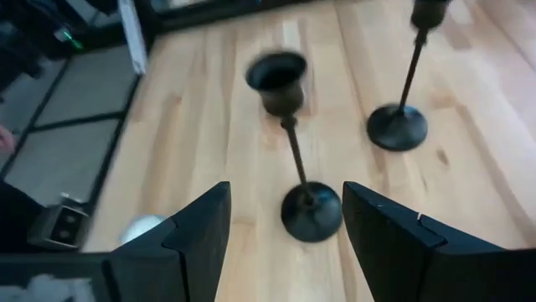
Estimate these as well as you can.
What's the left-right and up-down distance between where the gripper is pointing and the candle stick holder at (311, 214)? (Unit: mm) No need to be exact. 37 mm to the right / 110 mm down
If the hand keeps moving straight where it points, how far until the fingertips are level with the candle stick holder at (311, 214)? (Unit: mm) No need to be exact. around 151 mm
